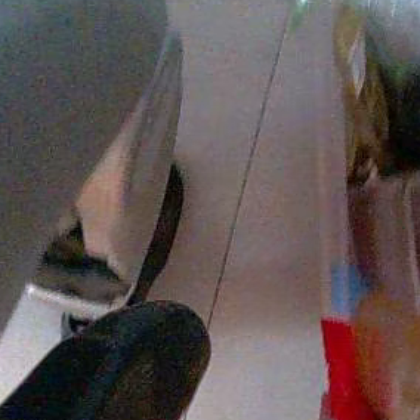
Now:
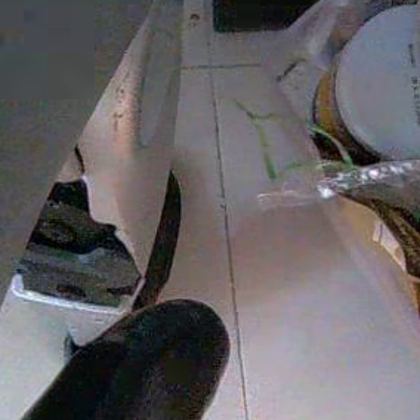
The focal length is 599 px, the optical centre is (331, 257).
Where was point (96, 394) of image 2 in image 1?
on the gripper
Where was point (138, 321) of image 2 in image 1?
on the gripper
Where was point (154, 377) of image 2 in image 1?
on the gripper
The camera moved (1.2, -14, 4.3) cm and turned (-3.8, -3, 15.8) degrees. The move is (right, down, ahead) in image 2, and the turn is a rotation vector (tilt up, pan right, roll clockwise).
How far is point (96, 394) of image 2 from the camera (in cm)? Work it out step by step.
Same point in image 1: it moves with the camera, so can't triangulate
Estimated depth ≈ 6.7 cm
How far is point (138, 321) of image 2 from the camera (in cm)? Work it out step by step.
Same point in image 1: it moves with the camera, so can't triangulate
Estimated depth ≈ 8.3 cm
